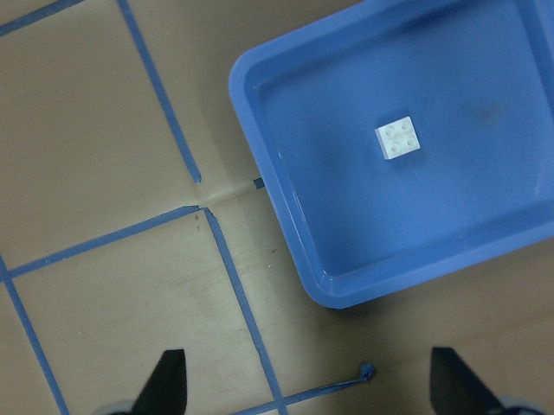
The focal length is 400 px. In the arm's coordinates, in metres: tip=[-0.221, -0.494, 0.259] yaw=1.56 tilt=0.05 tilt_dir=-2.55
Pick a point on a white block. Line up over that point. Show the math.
White block: pixel (396, 137)
Where the gripper would land: (300, 249)
Error right in the picture ≈ 0.096 m
Error up in the picture ≈ 0.107 m
Picture right, in the arm's axes = (cos(yaw), sin(yaw)) = (cos(1.56), sin(1.56)) = (0.011, 1.000)
Picture up, in the arm's axes = (-sin(yaw), cos(yaw)) = (-1.000, 0.011)
Move = error right × picture right + error up × picture up = 0.096 × (0.011, 1.000) + 0.107 × (-1.000, 0.011) = (-0.106, 0.097) m
New position = tip + move = (-0.221, -0.494) + (-0.106, 0.097) = (-0.327, -0.397) m
Length of the move = √((-0.106)² + 0.097²) = 0.144 m
Lined up to begin with (within 0.02 m)? 0.144 ≥ 0.02, so no
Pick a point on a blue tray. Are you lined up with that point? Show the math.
Blue tray: pixel (374, 225)
Where the gripper would land: (300, 249)
Error right in the picture ≈ 0.079 m
Error up in the picture ≈ 0.019 m
Picture right, in the arm's axes = (cos(yaw), sin(yaw)) = (cos(1.56), sin(1.56)) = (0.011, 1.000)
Picture up, in the arm's axes = (-sin(yaw), cos(yaw)) = (-1.000, 0.011)
Move = error right × picture right + error up × picture up = 0.079 × (0.011, 1.000) + 0.019 × (-1.000, 0.011) = (-0.018, 0.079) m
New position = tip + move = (-0.221, -0.494) + (-0.018, 0.079) = (-0.239, -0.415) m
Length of the move = √((-0.018)² + 0.079²) = 0.081 m
Lined up (within 0.02 m)? 0.081 ≥ 0.02, so no
